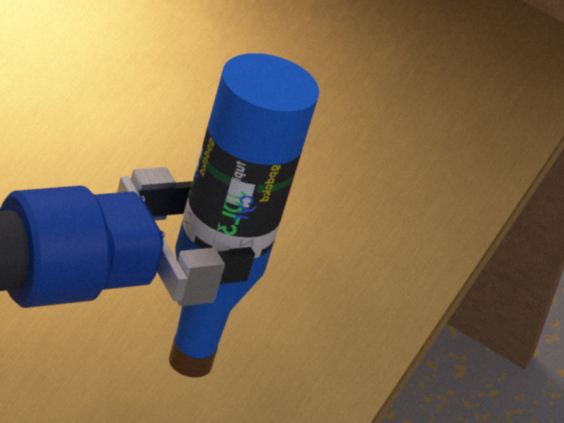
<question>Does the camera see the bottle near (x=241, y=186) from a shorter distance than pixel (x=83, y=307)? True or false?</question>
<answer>True</answer>
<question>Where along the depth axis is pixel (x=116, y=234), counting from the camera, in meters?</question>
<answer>1.16 meters</answer>
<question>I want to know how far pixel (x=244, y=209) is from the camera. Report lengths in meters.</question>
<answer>1.18 meters</answer>
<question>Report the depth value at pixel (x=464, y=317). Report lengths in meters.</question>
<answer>2.24 meters</answer>
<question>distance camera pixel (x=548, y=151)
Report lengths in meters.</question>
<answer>1.59 meters</answer>
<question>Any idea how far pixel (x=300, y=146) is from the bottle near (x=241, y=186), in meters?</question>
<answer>0.04 meters</answer>
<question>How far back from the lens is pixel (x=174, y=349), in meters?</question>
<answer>1.28 meters</answer>
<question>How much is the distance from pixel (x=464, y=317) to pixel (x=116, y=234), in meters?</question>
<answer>1.13 meters</answer>
